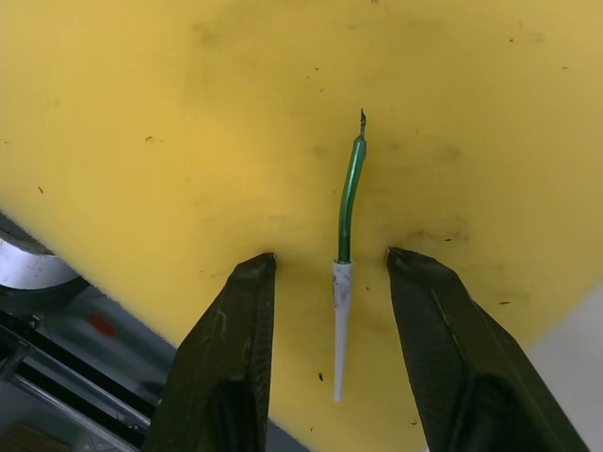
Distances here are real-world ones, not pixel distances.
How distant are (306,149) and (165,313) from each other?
61 millimetres

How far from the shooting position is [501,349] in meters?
0.06

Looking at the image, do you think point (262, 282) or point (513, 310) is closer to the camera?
point (262, 282)

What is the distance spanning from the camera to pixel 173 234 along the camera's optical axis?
0.10m

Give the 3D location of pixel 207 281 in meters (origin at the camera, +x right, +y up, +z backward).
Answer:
(-0.026, -0.016, -0.101)

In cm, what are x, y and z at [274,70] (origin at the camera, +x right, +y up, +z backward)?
(-0.7, 3.6, -8.7)

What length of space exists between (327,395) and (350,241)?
0.05 meters

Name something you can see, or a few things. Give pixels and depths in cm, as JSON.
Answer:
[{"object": "slender candle", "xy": [347, 246], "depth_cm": 9.4}]

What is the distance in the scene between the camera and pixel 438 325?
0.219 feet

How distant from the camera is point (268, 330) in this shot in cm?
8.1

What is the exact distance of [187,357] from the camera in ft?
0.21

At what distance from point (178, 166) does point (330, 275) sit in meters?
0.05

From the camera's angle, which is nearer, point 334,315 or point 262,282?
point 262,282

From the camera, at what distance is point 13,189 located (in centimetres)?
9.7

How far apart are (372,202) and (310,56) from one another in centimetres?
3.8

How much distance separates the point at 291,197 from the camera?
9.4 centimetres

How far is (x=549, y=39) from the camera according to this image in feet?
0.27
